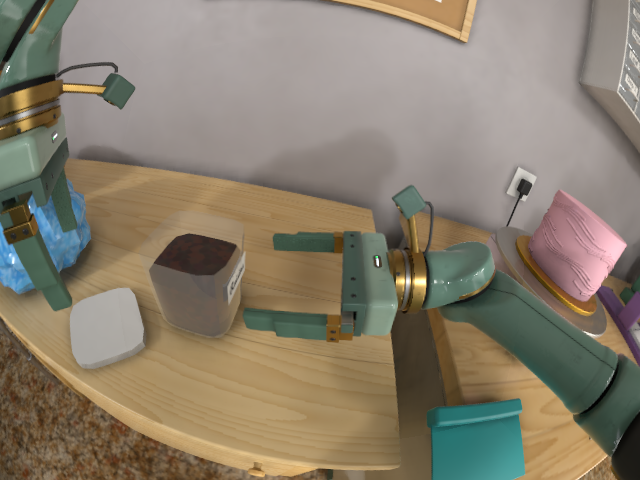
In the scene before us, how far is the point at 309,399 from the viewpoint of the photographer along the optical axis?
0.24m

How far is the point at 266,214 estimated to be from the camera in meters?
0.52

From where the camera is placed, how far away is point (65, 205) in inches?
7.18

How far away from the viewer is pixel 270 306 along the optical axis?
33.9cm

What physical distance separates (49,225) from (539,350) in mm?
573

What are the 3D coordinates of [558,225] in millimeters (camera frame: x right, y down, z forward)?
(360, -22, 276)

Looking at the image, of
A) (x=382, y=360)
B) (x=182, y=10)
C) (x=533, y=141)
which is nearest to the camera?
(x=382, y=360)

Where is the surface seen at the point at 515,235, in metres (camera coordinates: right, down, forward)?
(0.377, -0.009, 0.405)

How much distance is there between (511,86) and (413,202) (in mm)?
547

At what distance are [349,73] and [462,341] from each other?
0.55 metres

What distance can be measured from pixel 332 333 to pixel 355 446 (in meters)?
0.14

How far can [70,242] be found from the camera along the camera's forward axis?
9.99 inches

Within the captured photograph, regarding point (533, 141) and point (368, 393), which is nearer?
point (368, 393)

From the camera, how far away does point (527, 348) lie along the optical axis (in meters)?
0.17

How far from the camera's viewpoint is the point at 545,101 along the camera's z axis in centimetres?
42.4

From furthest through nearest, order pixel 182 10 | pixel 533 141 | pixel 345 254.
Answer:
pixel 533 141
pixel 182 10
pixel 345 254

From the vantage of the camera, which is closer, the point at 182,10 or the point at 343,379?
the point at 343,379

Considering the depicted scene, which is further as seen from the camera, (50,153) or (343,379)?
(343,379)

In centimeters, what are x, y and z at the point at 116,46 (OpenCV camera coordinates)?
(-56.2, -53.4, 41.6)

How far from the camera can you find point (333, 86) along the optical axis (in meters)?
0.50

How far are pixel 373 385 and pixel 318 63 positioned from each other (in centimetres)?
58.7

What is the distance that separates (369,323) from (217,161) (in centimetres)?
57.4

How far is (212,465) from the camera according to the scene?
66.3 centimetres
